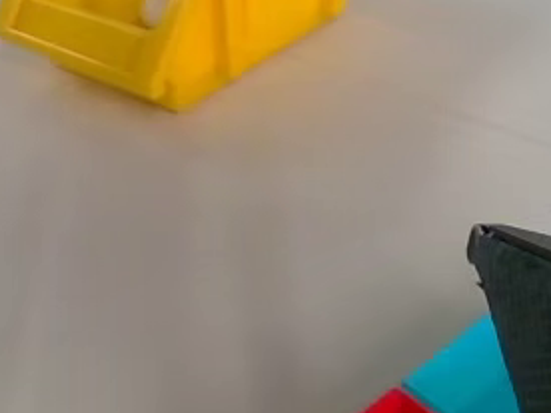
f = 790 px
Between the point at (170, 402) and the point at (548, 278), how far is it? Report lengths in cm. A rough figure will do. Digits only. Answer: 17
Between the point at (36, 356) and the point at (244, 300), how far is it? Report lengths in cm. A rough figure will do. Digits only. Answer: 7
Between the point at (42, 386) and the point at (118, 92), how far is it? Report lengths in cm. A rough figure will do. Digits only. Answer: 20
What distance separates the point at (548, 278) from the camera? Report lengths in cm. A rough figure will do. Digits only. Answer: 9
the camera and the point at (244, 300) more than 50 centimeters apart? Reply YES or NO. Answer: NO.
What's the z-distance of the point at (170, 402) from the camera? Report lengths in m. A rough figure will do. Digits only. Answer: 0.24
